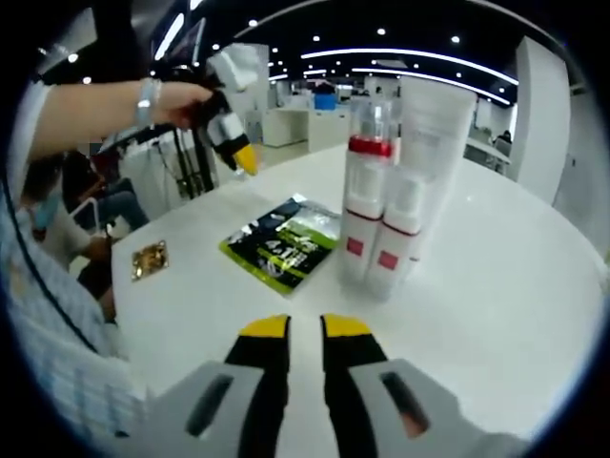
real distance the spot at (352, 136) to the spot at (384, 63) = 548.6 cm.
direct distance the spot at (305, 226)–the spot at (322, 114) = 261.0 cm.
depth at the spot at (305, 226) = 27.0 cm.
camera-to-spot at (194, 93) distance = 18.0 cm.
